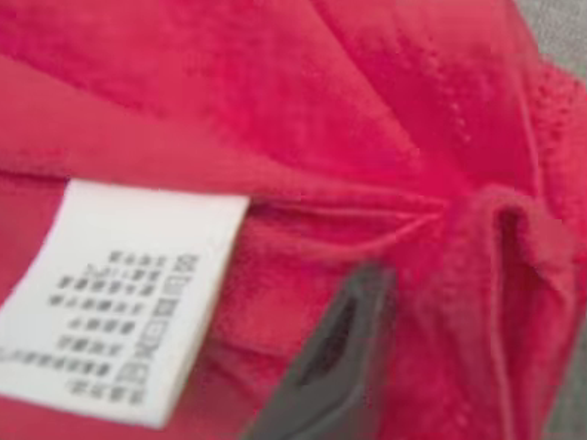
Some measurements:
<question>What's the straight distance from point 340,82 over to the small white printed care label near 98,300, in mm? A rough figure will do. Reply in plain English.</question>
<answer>Estimated: 46 millimeters.</answer>
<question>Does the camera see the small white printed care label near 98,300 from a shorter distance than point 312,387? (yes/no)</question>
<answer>no</answer>
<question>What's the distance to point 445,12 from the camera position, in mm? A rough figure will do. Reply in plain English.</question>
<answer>About 111 millimeters from the camera.</answer>
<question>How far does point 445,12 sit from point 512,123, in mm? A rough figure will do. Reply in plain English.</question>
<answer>I'd say 21 millimeters.</answer>
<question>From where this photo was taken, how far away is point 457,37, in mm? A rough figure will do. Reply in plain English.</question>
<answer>Looks like 109 millimeters.</answer>
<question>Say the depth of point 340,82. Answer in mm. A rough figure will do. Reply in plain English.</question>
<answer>116 millimeters or so.</answer>
